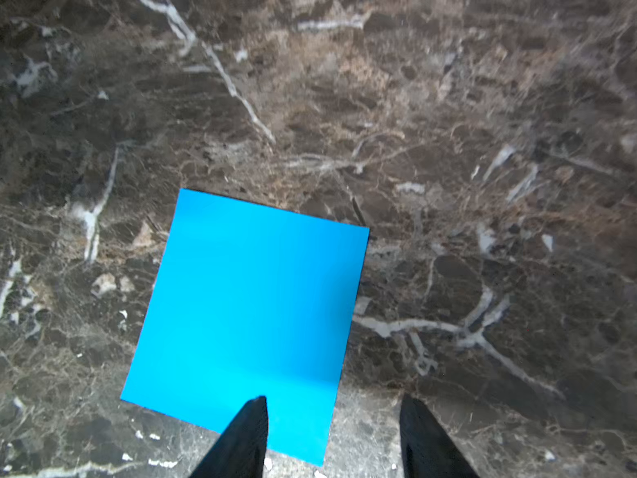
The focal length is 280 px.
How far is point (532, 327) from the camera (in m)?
0.141
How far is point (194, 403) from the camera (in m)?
0.155
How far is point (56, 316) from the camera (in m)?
0.173
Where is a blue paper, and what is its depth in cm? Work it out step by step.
Pixel: (244, 334)
Edges: (149, 304), (345, 347)
Span in pixels = √((345 − 149)² + (347 − 304)²) = 201 px
Physical span ≈ 12.0 cm
Distance from the camera = focal length × physical span / span in pixels = 280 × 12.0 / 201 = 16.7 cm
